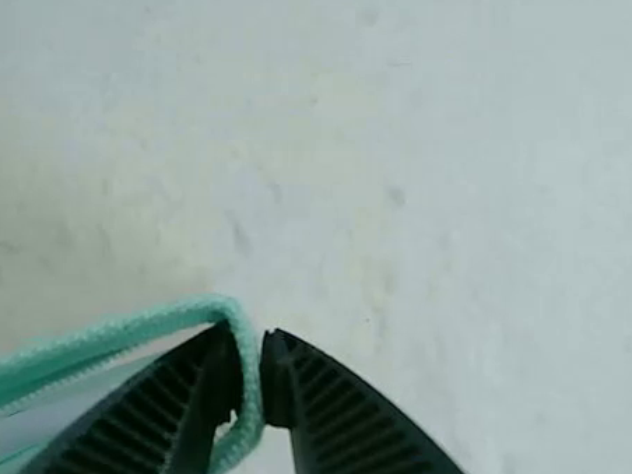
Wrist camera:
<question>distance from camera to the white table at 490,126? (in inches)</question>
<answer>13.3 inches</answer>
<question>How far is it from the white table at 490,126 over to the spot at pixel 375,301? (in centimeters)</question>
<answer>11.0 centimeters</answer>
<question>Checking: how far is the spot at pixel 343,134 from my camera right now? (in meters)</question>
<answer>0.333 meters</answer>
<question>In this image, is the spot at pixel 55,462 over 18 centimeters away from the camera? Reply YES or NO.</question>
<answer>NO</answer>
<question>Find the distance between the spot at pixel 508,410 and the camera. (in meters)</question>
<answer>0.317 meters</answer>
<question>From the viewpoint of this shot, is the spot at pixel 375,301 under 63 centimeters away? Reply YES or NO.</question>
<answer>YES</answer>
